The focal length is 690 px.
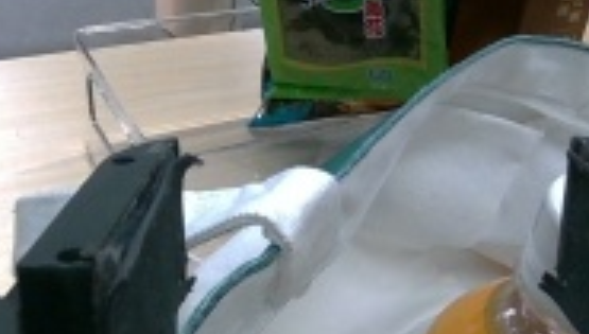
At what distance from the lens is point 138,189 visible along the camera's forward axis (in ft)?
0.288

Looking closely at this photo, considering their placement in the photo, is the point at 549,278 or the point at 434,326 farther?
the point at 434,326

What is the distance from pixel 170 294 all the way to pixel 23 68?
1.556ft

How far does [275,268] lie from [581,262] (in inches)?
3.06

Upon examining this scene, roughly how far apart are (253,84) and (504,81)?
31.3 cm

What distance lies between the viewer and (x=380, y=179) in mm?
199

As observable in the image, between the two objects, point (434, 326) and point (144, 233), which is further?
point (434, 326)

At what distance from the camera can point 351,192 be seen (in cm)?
18.2

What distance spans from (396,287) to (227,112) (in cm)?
21.3

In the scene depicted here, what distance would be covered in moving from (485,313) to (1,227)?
29.8 centimetres

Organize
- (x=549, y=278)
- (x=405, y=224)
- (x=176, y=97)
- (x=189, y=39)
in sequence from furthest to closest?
(x=189, y=39) > (x=176, y=97) > (x=405, y=224) > (x=549, y=278)

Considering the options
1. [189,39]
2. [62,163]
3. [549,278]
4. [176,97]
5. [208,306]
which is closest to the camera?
[549,278]

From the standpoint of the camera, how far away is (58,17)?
2289 millimetres

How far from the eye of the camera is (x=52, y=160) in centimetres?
42.1

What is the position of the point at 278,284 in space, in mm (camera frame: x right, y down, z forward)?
(-4, 27, 162)

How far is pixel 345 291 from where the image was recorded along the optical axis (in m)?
0.320

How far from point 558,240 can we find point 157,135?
14.90 inches

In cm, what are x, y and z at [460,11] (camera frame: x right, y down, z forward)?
(9.3, -8.8, 38.2)

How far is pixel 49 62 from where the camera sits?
0.540m

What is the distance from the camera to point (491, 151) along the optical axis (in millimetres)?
273

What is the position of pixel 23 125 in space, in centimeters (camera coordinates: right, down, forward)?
(-17.6, -2.7, 45.5)

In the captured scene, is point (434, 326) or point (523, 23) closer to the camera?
point (434, 326)

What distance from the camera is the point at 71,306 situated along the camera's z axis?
0.071 m
